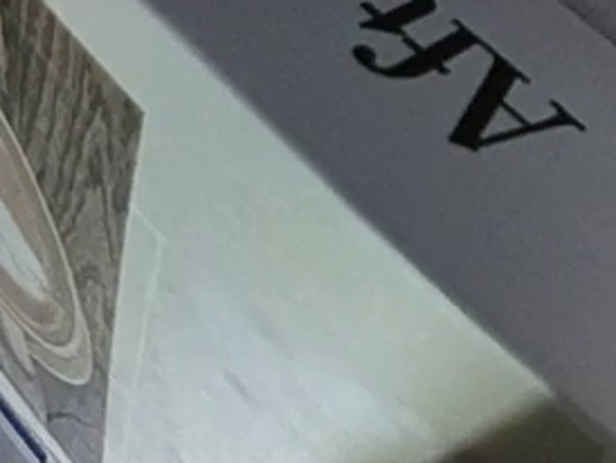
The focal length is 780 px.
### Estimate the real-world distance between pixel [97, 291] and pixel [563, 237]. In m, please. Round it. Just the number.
0.06

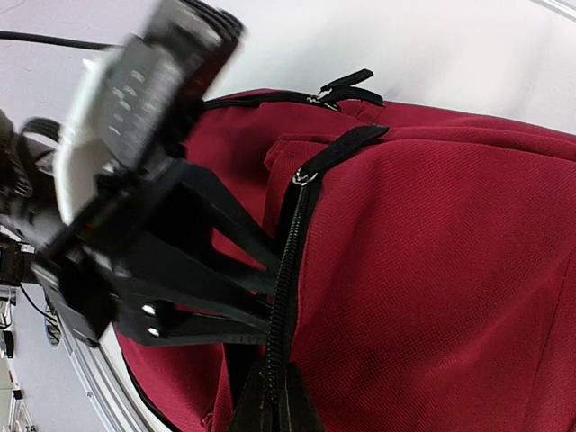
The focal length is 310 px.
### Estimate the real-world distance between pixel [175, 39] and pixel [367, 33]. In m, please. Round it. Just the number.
0.30

